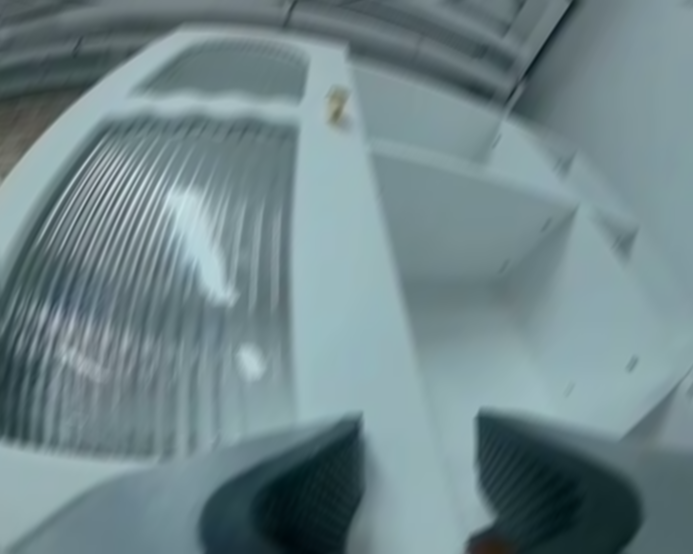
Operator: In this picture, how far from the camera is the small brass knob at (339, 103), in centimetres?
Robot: 23.2 cm
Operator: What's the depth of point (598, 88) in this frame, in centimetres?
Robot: 69.7 cm
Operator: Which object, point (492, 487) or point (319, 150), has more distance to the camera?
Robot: point (319, 150)
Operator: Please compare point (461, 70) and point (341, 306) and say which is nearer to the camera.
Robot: point (341, 306)
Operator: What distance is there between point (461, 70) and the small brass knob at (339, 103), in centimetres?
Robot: 107.3 cm
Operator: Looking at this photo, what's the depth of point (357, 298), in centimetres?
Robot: 12.7 cm
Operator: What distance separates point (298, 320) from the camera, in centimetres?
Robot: 12.2 cm
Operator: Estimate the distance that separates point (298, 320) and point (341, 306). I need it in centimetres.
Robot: 2.0 cm
